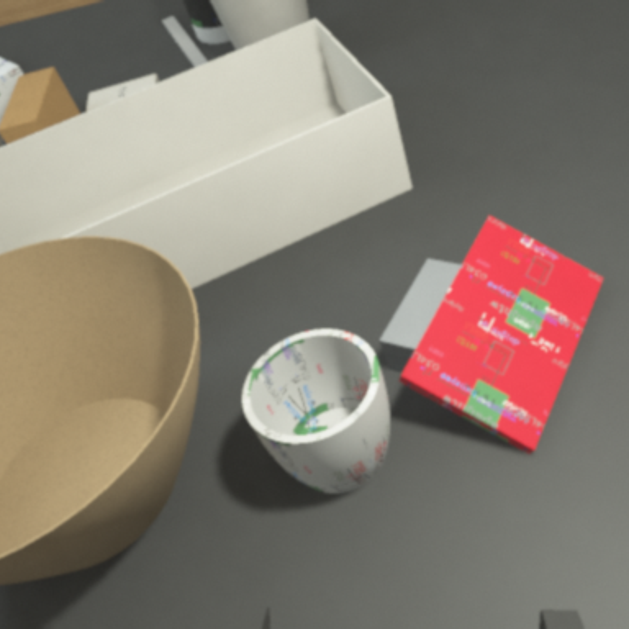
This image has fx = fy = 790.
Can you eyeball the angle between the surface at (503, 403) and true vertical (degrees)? 62
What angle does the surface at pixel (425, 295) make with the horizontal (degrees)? 0
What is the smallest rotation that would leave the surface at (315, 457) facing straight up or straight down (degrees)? 88
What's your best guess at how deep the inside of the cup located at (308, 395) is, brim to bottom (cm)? 5.1
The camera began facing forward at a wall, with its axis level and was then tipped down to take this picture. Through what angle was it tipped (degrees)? 44
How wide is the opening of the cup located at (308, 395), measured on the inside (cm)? 5.8
